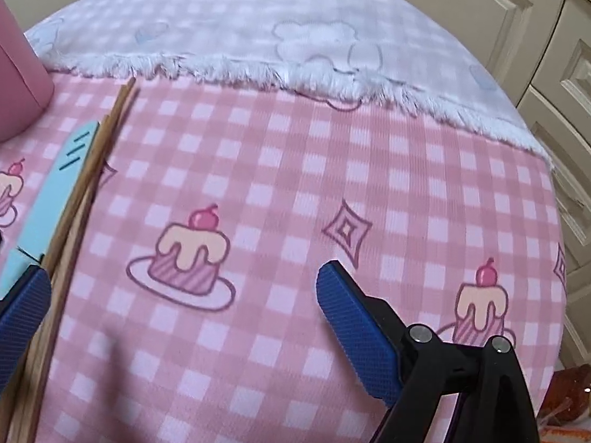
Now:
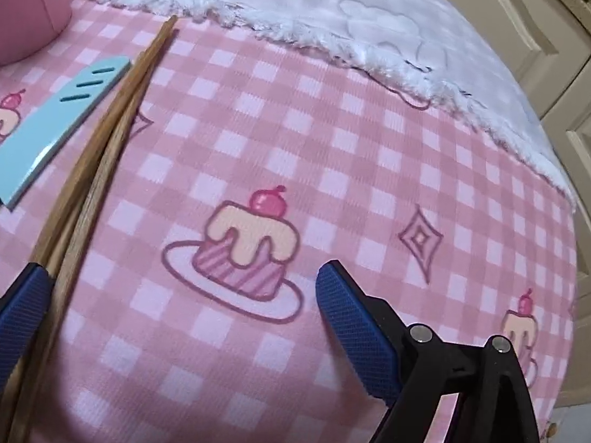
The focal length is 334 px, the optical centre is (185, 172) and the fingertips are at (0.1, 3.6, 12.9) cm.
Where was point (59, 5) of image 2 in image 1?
[40, 85]
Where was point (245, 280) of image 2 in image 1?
[187, 281]
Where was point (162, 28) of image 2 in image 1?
[120, 91]
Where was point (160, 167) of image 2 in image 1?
[123, 204]
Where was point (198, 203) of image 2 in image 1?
[151, 228]
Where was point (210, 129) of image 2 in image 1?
[158, 168]
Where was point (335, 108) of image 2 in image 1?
[262, 130]
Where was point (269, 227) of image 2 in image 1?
[204, 238]
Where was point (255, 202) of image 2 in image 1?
[193, 220]
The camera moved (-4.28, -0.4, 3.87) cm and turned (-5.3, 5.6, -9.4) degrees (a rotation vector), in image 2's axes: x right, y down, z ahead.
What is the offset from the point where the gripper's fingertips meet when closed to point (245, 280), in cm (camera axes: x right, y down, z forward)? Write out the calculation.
Same point in image 1: (187, 281)
Lens distortion: small
With the camera's turn undone = (187, 281) rotated by (5.3, -5.6, 9.4) degrees = (140, 245)
Shift in x = 140 - 245 = -105 px
Pixels from centre = 140 - 185 = -45 px
Depth = (focal length · move right - pixels from centre · move ahead) / shift = (334 · (-4.28) - (-45) · 3.87) / (-105) = (-1429.52 - (-174.15)) / (-105) = -1255.37 / (-105) = 12.0 cm
Right of the camera ≈ 2.3 cm
Down from the camera ≈ 4.1 cm
Offset = (right, down, depth) - fingertips = (2.3, 4.1, 12.0) - (0.1, 3.6, 12.9) = (2.2, 0.5, -0.9) cm
Is that point where the fingertips would close? maybe
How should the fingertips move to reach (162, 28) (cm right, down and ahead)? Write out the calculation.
Same point in image 1: (120, 91)
Lens distortion: small
With the camera's turn undone = (120, 91) rotated by (5.3, -5.6, 9.4) degrees = (101, 42)
Shift in x = 101 - 162 = -61 px
Pixels from centre = 101 - 185 = -84 px
Depth = (focal length · move right - pixels from centre · move ahead) / shift = (334 · (-4.28) - (-84) · 3.87) / (-61) = (-1429.52 - (-325.08)) / (-61) = -1104.44 / (-61) = 18.1 cm
Right of the camera ≈ -1.3 cm
Down from the camera ≈ -8.3 cm
Offset = (right, down, depth) - fingertips = (-1.3, -8.3, 18.1) - (0.1, 3.6, 12.9) = (-1.4, -11.9, 5.2) cm
Is that point where the fingertips would close? no
